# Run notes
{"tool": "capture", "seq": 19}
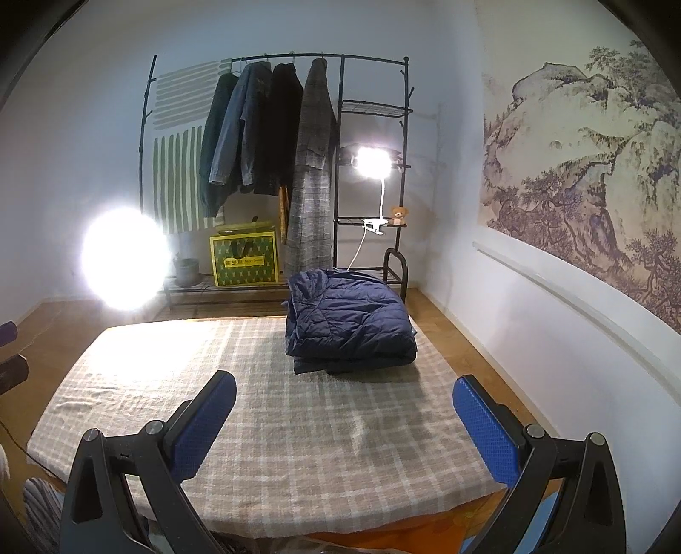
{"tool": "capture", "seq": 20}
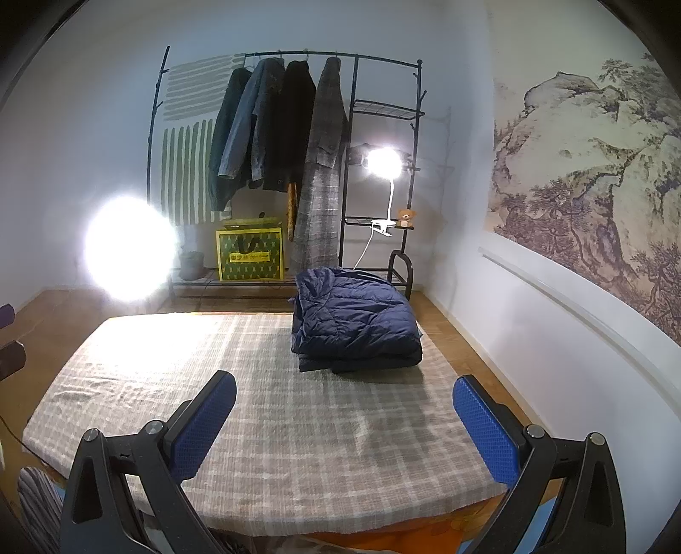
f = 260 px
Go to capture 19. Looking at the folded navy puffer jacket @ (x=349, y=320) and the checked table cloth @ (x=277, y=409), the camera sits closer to the checked table cloth.
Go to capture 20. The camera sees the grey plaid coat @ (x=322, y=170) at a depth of 1.01 m.
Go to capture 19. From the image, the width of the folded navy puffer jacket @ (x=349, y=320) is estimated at 0.29 m.
